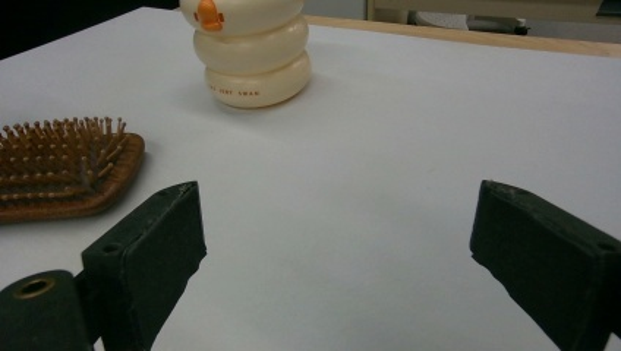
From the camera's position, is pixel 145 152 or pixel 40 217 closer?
pixel 40 217

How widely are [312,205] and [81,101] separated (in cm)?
29.6

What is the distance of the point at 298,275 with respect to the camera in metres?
0.17

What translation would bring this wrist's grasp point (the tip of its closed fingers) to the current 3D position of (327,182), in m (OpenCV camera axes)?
(0.003, -0.002, 0.103)

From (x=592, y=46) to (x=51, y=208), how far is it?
54.3 cm

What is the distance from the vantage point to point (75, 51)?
44.9 centimetres

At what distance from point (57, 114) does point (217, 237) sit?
25.7 cm

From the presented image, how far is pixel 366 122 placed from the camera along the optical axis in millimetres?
261

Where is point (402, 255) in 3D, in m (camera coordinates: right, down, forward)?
(0.049, 0.043, 0.170)

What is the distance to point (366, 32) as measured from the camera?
404mm

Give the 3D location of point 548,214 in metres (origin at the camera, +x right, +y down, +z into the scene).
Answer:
(0.056, 0.009, 0.074)

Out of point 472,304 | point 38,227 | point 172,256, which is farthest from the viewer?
point 38,227

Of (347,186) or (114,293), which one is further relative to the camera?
(347,186)

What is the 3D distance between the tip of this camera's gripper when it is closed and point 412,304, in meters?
0.08

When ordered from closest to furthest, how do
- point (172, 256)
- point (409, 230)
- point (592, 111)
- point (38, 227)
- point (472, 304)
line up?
point (172, 256) → point (472, 304) → point (409, 230) → point (38, 227) → point (592, 111)

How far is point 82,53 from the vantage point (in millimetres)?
443

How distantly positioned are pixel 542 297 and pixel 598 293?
13 millimetres

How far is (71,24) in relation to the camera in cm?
119.2

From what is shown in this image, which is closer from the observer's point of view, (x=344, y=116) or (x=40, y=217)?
(x=40, y=217)

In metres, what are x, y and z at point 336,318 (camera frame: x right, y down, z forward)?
(0.012, 0.067, 0.149)

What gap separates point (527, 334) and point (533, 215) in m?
0.10

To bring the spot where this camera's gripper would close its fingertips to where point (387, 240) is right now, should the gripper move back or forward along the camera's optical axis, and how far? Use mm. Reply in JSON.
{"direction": "forward", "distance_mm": 66}

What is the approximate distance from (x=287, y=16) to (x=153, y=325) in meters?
0.24

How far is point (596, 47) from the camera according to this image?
1.190 ft

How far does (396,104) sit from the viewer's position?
0.28m

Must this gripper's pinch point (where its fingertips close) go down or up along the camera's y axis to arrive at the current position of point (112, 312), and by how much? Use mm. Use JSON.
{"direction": "down", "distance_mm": 20}

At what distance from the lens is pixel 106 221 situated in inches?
8.13
